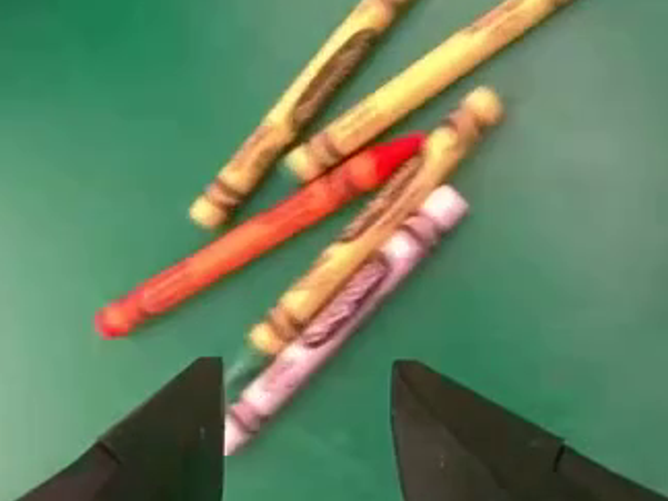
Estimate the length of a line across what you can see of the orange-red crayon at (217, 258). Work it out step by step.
True span ≈ 9.4 cm
Edge pixels: (97, 330), (424, 137)
Apparent span = sqrt((424 - 97)^2 + (330 - 137)^2) = 380 px
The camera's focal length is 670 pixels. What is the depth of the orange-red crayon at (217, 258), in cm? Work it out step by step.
Depth = focal length * true span / apparent span = 670 * 9.4 / 380 = 16.6 cm
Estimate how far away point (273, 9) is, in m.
0.165
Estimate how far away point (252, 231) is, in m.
0.160
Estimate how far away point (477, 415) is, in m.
0.083
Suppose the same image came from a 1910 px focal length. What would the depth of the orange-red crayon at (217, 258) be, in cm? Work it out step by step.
Depth = focal length * true span / apparent span = 1910 * 9.4 / 380 = 47.2 cm
